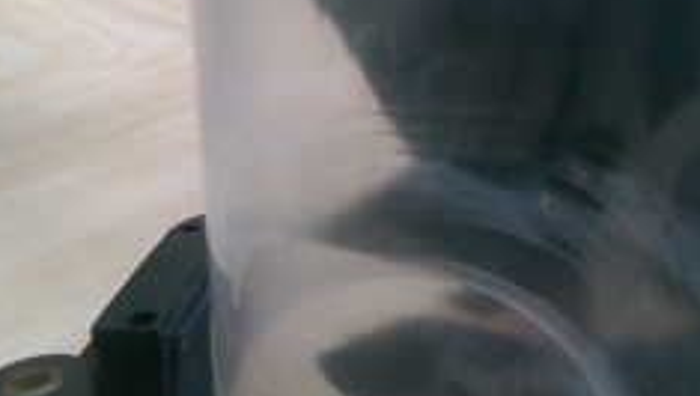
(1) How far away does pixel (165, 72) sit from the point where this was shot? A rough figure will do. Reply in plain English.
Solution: Somewhere near 30 centimetres.
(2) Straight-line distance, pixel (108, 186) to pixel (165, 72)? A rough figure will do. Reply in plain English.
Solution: roughly 8 centimetres
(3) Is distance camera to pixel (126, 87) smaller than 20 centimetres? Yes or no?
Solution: no
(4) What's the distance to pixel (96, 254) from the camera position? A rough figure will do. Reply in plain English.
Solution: 22 centimetres or so.
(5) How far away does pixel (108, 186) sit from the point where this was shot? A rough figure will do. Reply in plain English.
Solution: 24 centimetres from the camera.
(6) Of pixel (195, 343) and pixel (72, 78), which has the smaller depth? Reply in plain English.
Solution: Going with pixel (195, 343).
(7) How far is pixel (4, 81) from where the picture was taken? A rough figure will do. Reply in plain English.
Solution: Its depth is about 22 centimetres.
